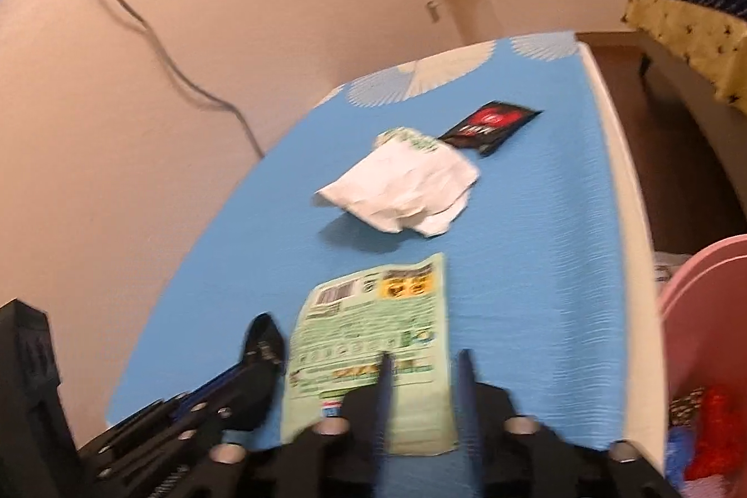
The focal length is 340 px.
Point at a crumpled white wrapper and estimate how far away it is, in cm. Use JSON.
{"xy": [406, 187], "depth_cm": 22.4}
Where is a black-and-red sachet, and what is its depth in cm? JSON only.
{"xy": [493, 126], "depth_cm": 27.7}
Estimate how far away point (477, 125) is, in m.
0.29
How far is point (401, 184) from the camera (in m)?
0.22
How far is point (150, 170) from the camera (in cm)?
30.8
